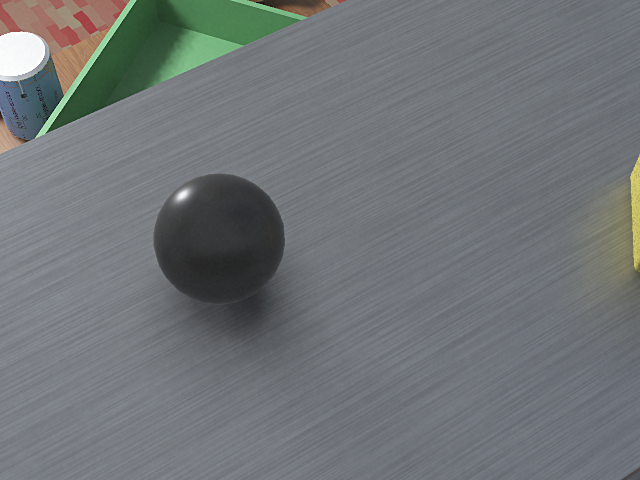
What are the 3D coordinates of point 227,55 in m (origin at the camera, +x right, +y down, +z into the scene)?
(-0.049, -0.098, 0.540)

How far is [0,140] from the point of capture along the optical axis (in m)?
1.196

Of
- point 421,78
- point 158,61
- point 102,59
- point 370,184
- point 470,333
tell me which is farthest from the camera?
point 158,61

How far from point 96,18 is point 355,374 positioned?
189.3 cm

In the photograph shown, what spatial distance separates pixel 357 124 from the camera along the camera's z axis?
51.5cm

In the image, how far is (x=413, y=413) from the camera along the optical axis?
1.408ft

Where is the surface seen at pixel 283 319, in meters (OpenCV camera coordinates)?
(-0.016, 0.035, 0.454)

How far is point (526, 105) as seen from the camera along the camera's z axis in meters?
0.522

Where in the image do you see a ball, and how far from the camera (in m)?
(219, 238), 0.415 m

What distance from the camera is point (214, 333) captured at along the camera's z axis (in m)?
0.450

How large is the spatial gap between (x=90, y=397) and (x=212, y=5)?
87.8 centimetres

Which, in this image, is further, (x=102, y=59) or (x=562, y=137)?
(x=102, y=59)

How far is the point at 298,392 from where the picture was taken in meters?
0.434

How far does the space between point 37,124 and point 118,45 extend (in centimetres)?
13.6

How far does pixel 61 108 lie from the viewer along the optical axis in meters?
1.125

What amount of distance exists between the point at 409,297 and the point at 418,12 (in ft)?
0.590

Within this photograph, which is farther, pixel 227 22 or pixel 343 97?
pixel 227 22

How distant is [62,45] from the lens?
7.034 ft
